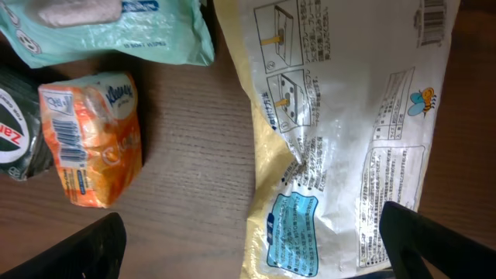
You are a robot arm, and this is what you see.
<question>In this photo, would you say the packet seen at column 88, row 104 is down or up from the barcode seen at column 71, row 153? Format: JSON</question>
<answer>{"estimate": "up"}</answer>
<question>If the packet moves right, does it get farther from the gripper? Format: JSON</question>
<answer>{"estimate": false}</answer>
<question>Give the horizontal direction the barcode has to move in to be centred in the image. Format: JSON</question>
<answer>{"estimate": "right"}</answer>
